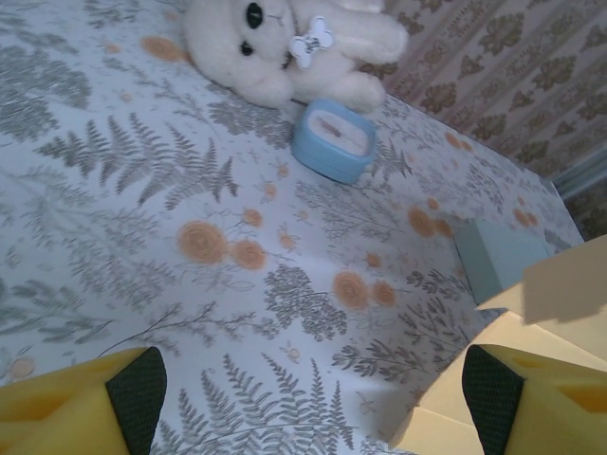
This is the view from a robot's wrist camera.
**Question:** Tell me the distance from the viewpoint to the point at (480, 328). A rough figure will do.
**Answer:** 428 mm

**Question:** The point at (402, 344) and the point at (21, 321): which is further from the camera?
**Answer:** The point at (402, 344)

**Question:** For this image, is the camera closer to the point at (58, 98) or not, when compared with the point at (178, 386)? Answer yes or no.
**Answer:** No

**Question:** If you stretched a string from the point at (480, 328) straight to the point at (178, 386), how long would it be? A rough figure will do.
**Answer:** 343 mm

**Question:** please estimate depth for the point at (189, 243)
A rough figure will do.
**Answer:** 297 mm

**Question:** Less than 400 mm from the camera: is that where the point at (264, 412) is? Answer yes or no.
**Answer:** Yes

